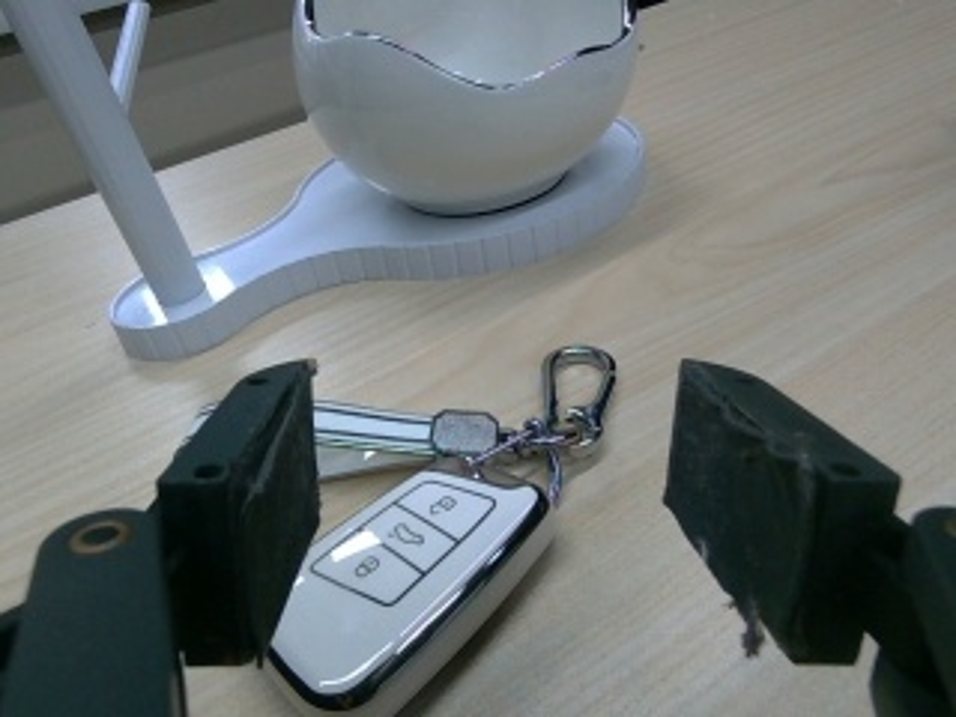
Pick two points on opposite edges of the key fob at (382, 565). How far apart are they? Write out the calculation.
Actual span: about 3.7 cm
Endpoints: (340, 526), (462, 640)
Span in the image = sqrt((462 - 340)^2 + (640 - 526)^2) = 167 px
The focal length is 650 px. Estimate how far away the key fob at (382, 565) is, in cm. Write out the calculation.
Distance from the camera = focal length * actual span / span in the image = 650 * 3.7 / 167 = 14.4 cm
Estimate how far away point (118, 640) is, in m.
0.052
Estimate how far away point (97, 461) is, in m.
0.207
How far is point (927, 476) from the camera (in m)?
0.148
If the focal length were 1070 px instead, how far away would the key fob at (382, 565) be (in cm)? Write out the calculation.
Distance from the camera = focal length * actual span / span in the image = 1070 * 3.7 / 167 = 23.7 cm
